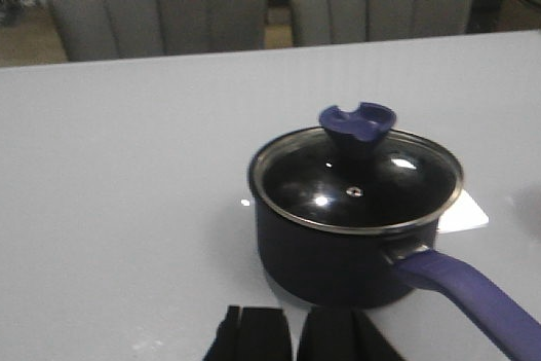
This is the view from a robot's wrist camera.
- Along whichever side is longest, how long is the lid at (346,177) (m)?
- around 0.177 meters
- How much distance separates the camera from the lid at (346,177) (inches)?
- around 15.4 inches
